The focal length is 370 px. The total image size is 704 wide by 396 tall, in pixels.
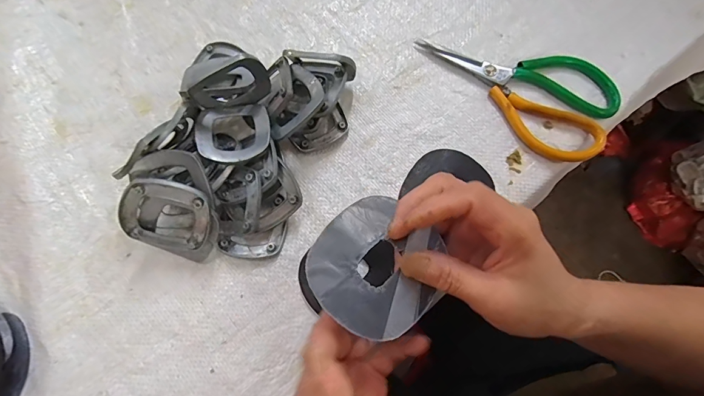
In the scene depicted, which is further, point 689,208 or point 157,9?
point 689,208

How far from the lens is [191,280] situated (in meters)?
0.302

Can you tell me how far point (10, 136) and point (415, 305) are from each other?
0.362 m

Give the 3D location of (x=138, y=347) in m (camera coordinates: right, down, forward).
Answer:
(-0.165, 0.115, 0.287)

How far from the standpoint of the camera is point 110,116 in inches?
13.52

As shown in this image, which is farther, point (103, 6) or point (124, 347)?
point (103, 6)

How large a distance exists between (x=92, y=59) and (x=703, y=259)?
4.263ft

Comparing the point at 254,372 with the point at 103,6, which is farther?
the point at 103,6

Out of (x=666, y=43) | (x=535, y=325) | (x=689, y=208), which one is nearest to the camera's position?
(x=535, y=325)

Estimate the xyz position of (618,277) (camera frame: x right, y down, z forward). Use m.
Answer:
(0.746, 0.222, 1.043)

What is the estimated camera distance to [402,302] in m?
0.223

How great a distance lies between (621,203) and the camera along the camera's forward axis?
1.114 meters

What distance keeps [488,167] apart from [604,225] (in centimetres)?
96.7

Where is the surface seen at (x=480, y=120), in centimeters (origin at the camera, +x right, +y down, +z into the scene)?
(12.1, -7.3, 35.2)

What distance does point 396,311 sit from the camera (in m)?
0.222

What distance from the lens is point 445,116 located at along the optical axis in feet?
1.156

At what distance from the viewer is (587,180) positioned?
1.106 m

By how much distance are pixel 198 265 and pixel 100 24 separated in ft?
0.882

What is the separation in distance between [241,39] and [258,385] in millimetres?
315

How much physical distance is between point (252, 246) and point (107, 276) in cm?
11.8

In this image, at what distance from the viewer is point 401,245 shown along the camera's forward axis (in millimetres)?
229

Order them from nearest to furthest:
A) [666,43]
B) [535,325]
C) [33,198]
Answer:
[535,325] < [33,198] < [666,43]

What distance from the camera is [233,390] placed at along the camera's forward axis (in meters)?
0.277
